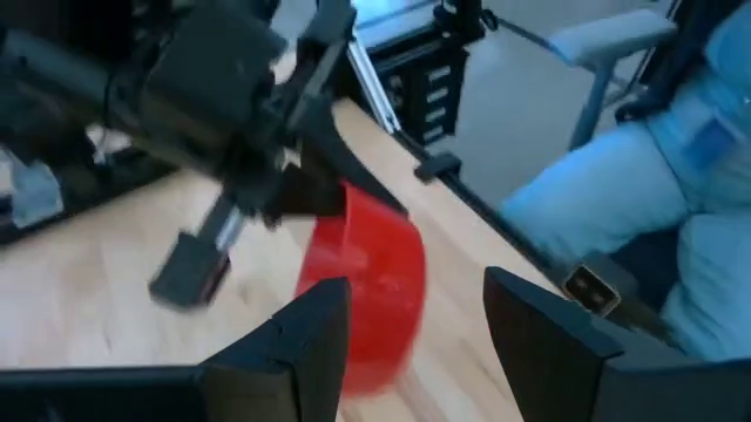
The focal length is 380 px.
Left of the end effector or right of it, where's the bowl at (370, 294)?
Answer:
left
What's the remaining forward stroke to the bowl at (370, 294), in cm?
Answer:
4
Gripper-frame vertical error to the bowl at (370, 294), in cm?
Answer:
3 down
